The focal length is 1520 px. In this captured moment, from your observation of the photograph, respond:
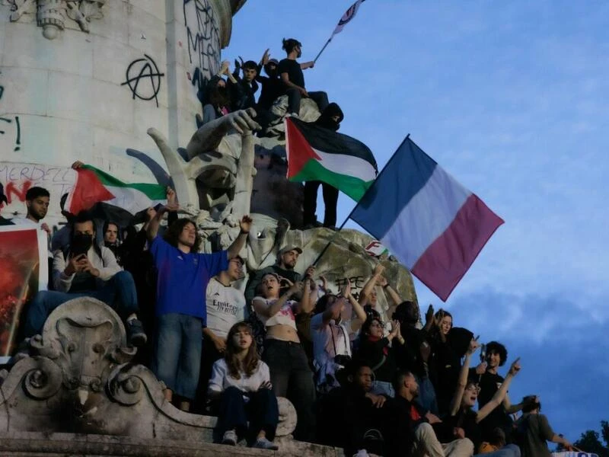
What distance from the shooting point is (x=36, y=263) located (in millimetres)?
16891

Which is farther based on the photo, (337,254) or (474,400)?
(337,254)

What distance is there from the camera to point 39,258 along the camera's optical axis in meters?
16.9

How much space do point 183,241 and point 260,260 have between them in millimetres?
5278

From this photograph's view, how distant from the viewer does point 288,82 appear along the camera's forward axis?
25.1 metres

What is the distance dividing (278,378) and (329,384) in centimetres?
134

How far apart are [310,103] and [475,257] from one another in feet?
16.9

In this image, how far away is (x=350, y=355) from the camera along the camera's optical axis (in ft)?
59.4

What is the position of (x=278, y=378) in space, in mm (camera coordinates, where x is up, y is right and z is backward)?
(-1631, -278, -16578)

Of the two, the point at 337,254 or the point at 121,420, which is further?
the point at 337,254

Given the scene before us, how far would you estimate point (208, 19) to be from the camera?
25.7 metres

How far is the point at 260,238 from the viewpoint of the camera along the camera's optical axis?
74.7ft

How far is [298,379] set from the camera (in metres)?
16.6

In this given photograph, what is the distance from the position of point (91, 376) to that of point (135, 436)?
801 mm

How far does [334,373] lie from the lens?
17.8 meters

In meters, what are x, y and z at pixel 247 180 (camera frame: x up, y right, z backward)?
(0.73, -0.87, -22.89)

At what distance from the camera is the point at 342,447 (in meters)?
16.3

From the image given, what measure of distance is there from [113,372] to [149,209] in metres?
2.81

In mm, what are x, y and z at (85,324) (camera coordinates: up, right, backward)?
(-997, -2284, -15867)

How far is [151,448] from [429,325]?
17.7 feet

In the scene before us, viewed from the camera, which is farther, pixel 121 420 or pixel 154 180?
pixel 154 180
